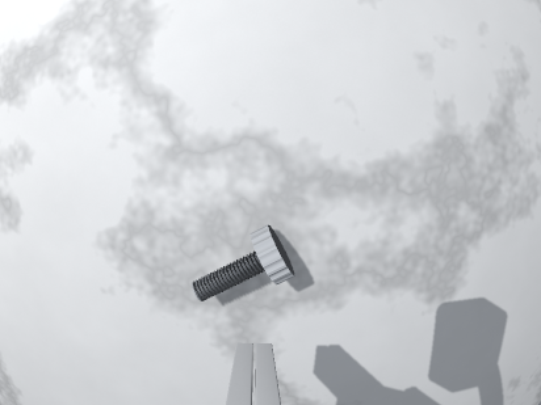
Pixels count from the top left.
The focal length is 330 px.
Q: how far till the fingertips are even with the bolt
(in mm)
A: about 50 mm
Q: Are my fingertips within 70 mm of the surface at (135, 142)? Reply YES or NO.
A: NO
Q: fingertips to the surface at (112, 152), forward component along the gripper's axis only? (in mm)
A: about 70 mm
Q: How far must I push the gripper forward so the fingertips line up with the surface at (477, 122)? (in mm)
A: about 66 mm
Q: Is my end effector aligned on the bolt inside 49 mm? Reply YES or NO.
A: YES
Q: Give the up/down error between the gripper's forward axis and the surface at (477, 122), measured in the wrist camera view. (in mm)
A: up 98 mm
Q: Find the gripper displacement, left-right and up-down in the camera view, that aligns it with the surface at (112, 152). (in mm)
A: left 78 mm and up 76 mm
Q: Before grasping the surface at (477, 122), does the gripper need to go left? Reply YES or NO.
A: NO
